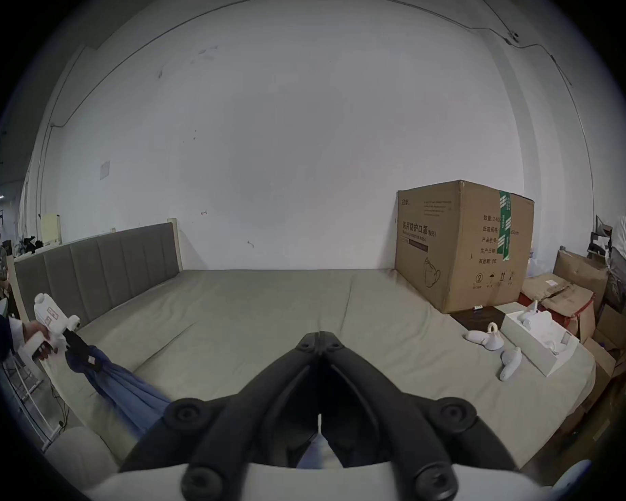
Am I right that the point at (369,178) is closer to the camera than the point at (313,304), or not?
nope
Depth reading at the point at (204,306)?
70.5 cm
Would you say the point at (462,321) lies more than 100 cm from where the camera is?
nope
